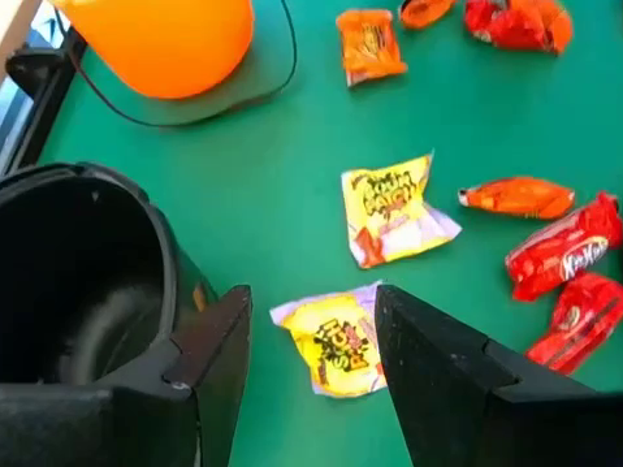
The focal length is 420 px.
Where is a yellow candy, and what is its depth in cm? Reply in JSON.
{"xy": [338, 341], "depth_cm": 26.7}
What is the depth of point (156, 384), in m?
0.061
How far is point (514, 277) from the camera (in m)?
0.265
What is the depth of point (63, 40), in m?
0.494
